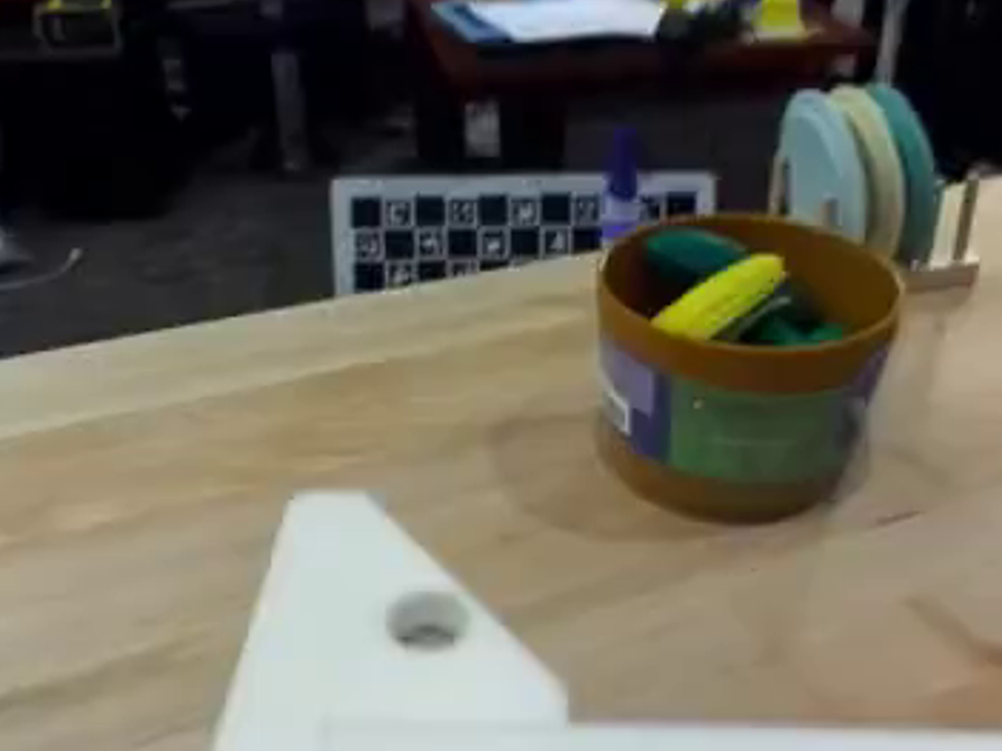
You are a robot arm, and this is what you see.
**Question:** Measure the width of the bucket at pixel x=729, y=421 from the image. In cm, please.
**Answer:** 11.9

